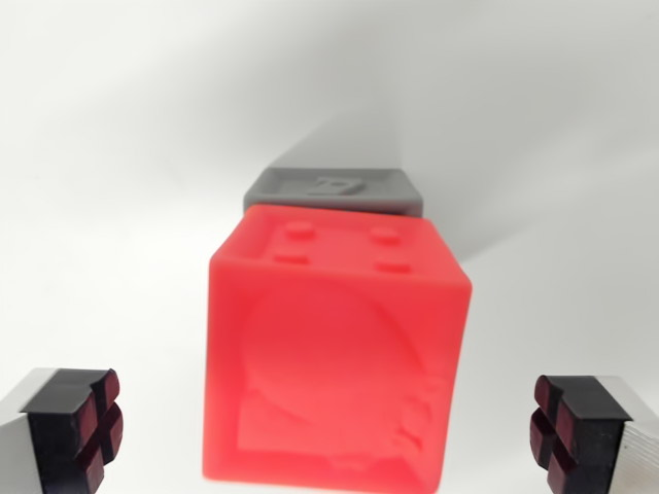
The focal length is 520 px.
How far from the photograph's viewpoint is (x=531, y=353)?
0.750 ft

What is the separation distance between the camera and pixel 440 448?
118mm

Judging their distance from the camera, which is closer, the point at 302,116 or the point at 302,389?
the point at 302,389

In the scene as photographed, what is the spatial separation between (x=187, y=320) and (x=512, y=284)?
0.454 feet

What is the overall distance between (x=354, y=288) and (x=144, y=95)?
13.4 centimetres

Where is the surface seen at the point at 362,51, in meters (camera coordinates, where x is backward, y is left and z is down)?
(-0.193, -0.009, -0.072)

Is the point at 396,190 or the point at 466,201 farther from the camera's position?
the point at 466,201

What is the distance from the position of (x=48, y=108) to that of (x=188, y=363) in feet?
0.384

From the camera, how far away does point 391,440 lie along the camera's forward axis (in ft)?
0.388

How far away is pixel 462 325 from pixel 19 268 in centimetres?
19.1

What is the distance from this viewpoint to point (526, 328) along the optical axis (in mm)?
225

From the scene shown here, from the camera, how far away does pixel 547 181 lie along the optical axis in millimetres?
206

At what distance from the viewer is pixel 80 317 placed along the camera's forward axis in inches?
8.82

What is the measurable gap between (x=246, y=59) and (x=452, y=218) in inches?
3.95

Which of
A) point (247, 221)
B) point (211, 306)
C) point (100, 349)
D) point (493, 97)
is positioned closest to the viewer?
point (211, 306)

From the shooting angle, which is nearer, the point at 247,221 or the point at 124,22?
the point at 247,221

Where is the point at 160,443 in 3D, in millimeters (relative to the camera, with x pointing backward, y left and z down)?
(-243, 82, 90)

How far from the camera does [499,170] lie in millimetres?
205

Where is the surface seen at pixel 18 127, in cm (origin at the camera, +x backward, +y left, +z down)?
(-20.1, 12.2, -4.7)

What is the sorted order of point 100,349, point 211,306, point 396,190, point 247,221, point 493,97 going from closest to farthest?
point 211,306
point 247,221
point 396,190
point 493,97
point 100,349

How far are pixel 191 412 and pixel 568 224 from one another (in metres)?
0.182

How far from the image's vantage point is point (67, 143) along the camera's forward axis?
20.3 cm

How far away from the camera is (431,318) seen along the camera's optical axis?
11.1 cm
